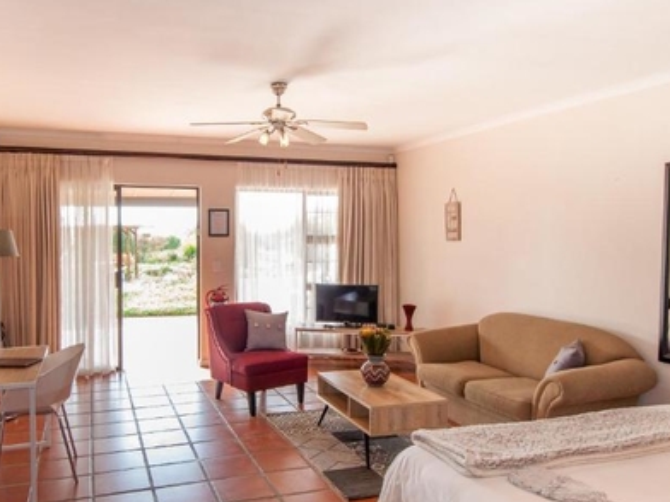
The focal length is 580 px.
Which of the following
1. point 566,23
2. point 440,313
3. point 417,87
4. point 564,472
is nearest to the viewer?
point 564,472

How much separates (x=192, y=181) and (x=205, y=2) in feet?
12.8

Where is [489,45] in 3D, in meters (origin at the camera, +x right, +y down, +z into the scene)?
(0.88, -1.18, 3.48)

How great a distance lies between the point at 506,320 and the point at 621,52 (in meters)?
2.38

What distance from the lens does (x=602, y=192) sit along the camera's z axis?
179 inches

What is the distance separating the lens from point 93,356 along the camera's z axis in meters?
5.98

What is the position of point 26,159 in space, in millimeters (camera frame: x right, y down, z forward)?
(-3161, -934, 5751)

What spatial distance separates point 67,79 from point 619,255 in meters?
4.11

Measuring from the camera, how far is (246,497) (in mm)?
3308

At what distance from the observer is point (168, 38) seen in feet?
10.5

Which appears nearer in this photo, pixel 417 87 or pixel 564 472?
pixel 564 472

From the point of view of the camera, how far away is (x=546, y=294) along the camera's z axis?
5.06 m

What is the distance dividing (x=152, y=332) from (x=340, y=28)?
6.52 meters

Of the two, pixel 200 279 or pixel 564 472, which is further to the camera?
pixel 200 279

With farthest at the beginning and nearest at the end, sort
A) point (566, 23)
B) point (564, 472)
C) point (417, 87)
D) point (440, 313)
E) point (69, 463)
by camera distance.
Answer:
point (440, 313) > point (417, 87) > point (69, 463) > point (566, 23) > point (564, 472)

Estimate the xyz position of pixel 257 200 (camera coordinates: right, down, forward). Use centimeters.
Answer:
(-92, -58, 676)

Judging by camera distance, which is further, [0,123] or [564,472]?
[0,123]

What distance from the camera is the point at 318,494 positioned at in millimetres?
3392

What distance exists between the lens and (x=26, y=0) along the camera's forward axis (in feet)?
8.69

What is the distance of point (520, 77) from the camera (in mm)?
4182

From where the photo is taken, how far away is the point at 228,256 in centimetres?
666

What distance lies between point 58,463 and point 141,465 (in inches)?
21.9

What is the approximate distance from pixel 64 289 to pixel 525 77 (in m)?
4.77
